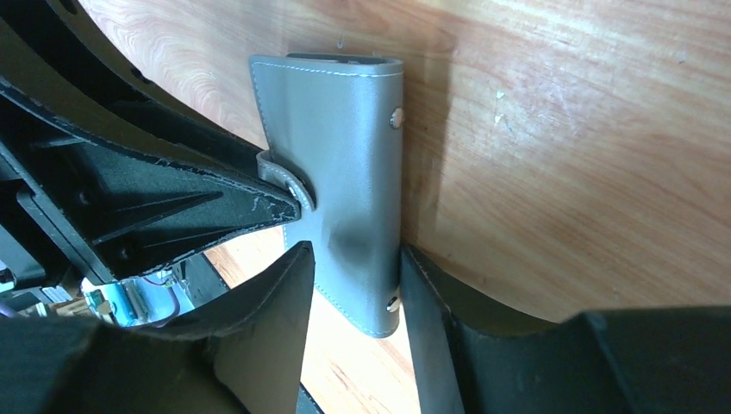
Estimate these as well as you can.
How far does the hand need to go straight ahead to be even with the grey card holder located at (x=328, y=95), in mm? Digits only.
25

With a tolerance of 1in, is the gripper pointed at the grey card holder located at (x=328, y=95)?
nope

